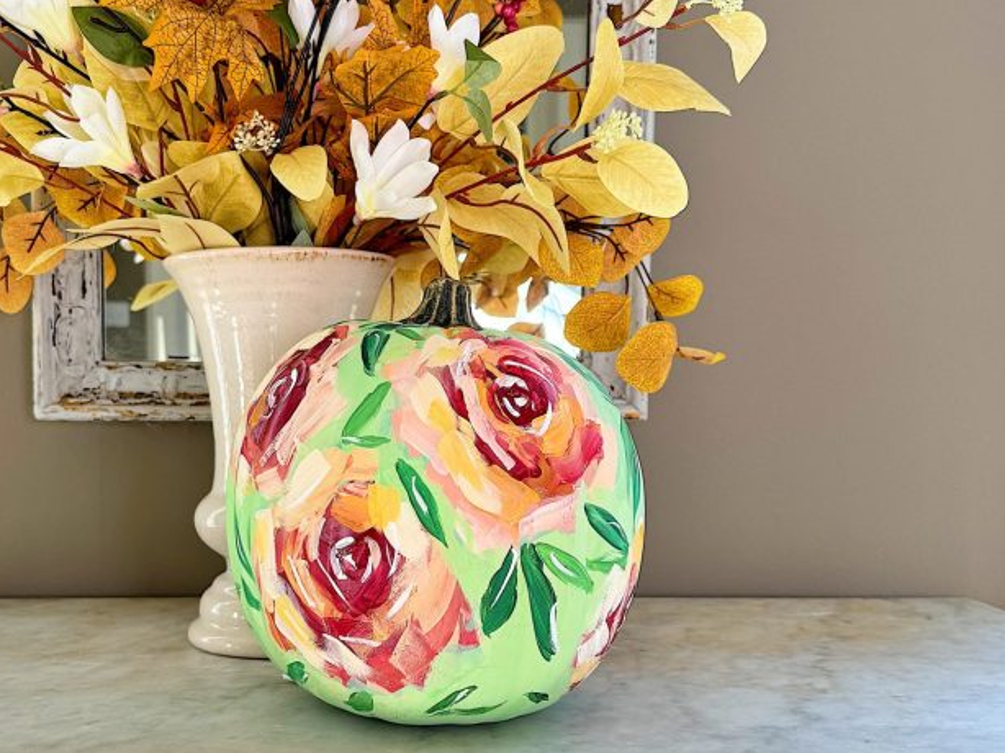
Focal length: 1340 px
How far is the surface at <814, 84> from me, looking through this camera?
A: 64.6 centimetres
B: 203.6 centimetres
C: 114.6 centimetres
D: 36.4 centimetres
C
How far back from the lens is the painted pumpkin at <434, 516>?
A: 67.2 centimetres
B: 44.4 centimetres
A
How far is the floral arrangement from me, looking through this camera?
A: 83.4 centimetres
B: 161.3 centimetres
A
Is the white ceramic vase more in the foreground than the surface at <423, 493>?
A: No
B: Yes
A
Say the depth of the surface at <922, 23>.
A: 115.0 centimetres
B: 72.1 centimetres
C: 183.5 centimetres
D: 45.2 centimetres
A
